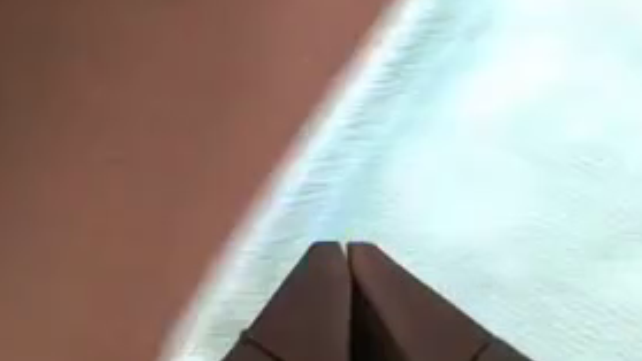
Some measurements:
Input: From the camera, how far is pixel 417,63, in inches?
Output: ~7.4 in.
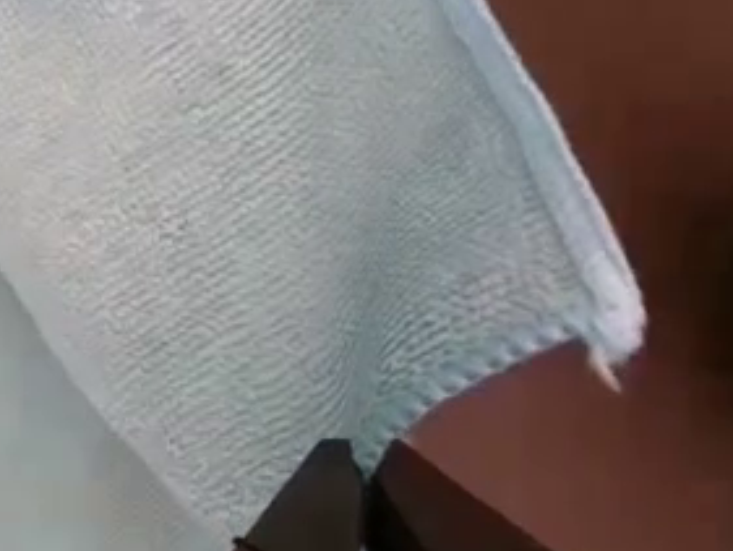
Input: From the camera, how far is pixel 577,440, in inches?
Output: ~8.5 in.
